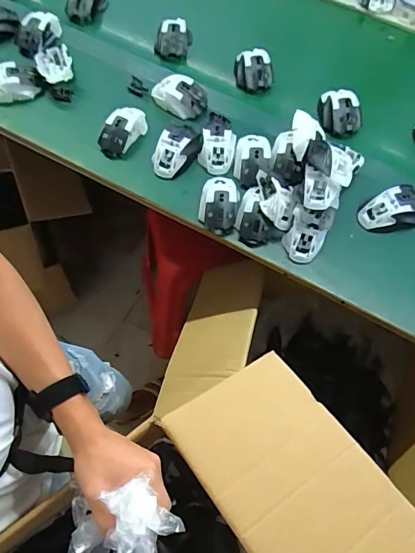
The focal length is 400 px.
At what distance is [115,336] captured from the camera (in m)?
1.411

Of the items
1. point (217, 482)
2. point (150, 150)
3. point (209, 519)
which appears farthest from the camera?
point (150, 150)

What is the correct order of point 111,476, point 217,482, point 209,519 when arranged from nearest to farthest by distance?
point 111,476, point 217,482, point 209,519

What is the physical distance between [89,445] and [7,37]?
3.061ft

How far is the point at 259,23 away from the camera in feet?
3.979

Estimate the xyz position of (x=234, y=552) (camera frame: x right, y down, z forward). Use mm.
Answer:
(36, 364, 476)

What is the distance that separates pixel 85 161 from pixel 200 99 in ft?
0.843

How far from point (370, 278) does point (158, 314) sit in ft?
2.261

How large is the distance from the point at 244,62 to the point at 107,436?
0.818 m

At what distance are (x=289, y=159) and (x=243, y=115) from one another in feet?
0.552

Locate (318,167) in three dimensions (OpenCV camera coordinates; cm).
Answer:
(18.0, -16.9, 71.7)

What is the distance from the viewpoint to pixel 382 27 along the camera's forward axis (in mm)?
1103

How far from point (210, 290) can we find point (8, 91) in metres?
0.576

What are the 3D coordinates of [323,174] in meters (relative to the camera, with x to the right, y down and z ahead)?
(0.188, -0.156, 0.712)

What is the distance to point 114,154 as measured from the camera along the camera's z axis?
821 millimetres

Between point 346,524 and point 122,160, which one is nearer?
point 346,524

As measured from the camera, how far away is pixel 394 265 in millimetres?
729

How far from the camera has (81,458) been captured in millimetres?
376

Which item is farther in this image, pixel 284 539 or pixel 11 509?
pixel 11 509

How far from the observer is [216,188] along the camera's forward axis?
2.504 feet

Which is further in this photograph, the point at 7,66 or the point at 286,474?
the point at 7,66

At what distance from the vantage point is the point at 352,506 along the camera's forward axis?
40.3 cm

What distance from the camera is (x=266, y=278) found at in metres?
0.898
